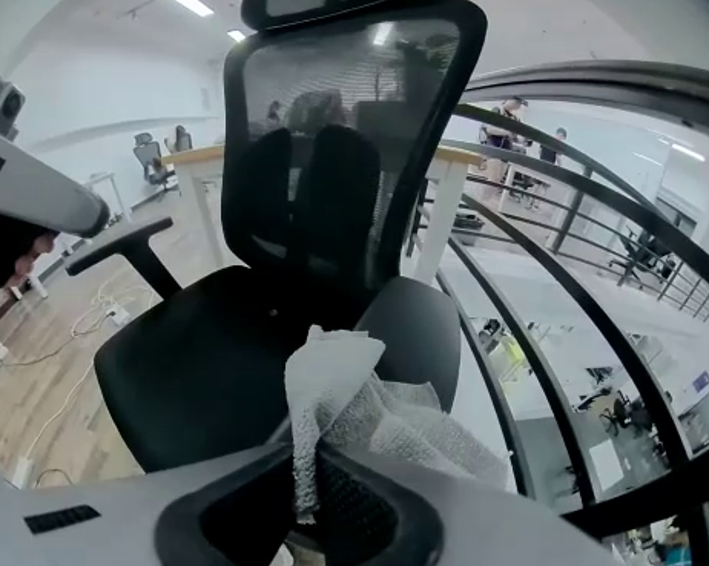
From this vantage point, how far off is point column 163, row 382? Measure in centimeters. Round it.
28
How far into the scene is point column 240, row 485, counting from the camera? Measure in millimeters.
48
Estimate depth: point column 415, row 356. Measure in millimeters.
162
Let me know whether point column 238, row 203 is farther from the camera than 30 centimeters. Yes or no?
yes
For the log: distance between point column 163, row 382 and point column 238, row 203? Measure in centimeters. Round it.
41
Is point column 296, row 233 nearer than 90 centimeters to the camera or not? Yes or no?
yes
